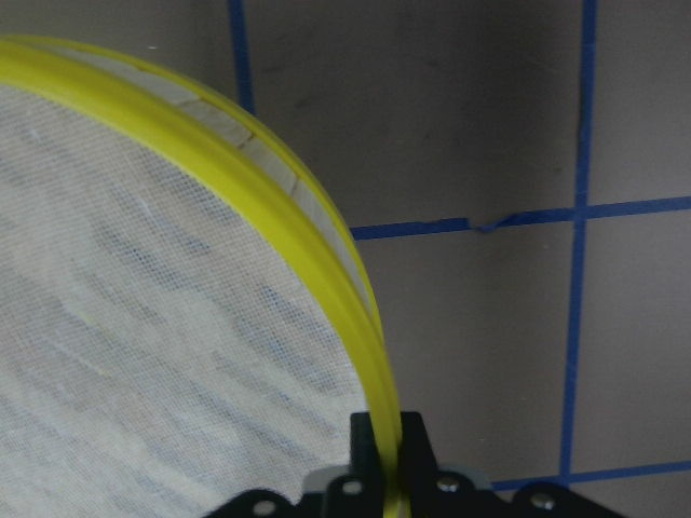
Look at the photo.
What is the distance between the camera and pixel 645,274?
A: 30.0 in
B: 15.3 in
B
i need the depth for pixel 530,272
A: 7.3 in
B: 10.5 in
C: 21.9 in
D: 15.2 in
D
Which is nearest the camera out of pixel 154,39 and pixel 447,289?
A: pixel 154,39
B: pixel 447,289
A
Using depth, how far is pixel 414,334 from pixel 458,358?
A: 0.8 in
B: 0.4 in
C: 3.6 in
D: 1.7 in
D
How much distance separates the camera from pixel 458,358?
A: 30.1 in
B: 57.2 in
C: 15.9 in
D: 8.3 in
C
